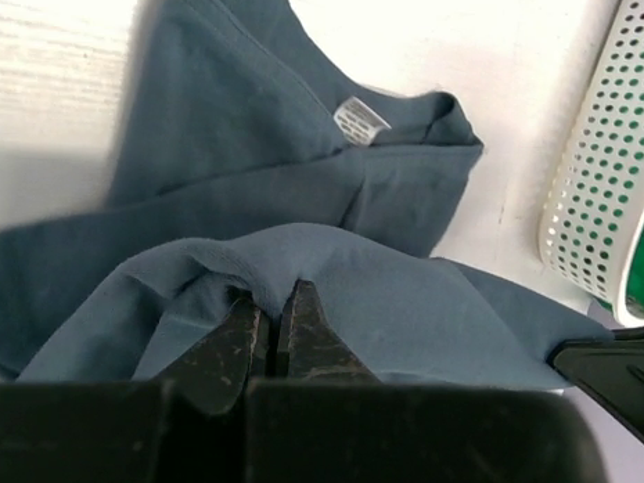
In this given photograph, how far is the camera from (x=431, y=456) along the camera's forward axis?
32 mm

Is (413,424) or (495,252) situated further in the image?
(495,252)

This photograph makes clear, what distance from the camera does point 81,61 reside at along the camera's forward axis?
7.58 inches

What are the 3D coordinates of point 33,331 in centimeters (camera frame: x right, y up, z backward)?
(-11.3, -3.5, -20.9)

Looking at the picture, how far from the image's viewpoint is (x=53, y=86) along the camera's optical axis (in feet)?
0.620

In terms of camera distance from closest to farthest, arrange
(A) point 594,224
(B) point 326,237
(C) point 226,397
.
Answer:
(C) point 226,397 < (B) point 326,237 < (A) point 594,224

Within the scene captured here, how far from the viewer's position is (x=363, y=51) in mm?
286

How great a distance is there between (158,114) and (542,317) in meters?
0.212

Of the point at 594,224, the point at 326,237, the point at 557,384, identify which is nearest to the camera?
the point at 326,237

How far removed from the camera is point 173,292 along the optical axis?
0.157 meters

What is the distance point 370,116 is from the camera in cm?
29.9

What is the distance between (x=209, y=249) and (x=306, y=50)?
14.8 centimetres

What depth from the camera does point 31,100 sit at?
0.609 ft

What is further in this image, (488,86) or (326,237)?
(488,86)

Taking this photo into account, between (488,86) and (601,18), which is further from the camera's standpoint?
(601,18)

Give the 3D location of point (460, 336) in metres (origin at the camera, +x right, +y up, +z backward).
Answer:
(0.060, -0.041, -0.239)

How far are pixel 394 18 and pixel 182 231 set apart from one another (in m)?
0.165

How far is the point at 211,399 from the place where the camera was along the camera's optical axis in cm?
6.9

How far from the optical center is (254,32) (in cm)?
23.5

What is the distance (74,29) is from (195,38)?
0.047m

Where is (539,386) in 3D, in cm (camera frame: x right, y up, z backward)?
(11.0, -7.3, -27.9)

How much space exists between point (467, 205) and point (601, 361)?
15.9 centimetres

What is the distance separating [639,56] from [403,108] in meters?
0.251
